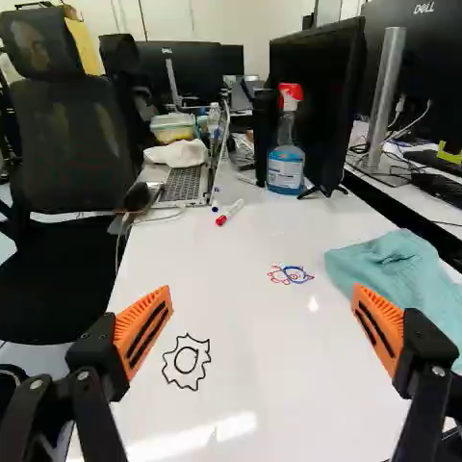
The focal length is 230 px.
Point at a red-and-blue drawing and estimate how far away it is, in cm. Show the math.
Location: (282, 274)
Endpoints: (269, 275), (313, 275)
Size in pixels = 313 - 269 = 44 px
Real size ≈ 7.9 cm
Distance from the camera = focal length · real size / size in pixels = 230 · 7.9 / 44 = 41.3 cm
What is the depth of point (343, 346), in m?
0.306
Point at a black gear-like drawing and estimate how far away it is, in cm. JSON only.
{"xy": [186, 379], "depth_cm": 27.3}
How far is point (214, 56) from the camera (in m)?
1.624
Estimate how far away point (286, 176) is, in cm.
63.8
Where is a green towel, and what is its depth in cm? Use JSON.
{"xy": [397, 264], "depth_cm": 39.8}
